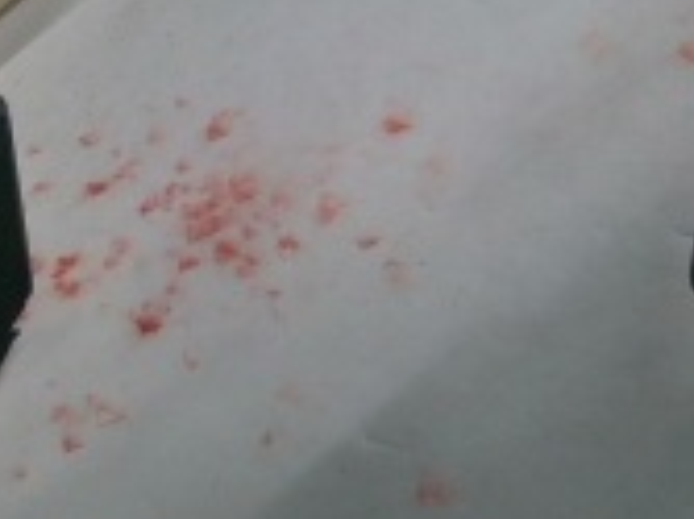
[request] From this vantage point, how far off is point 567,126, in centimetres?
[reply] about 13.7 cm
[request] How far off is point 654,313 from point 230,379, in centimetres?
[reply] about 6.1 cm
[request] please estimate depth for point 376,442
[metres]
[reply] about 0.125 m
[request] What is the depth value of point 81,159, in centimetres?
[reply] about 16.4 cm
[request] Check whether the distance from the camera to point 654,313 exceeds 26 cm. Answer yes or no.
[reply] no
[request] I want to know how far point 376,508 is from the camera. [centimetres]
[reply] about 12.1 cm
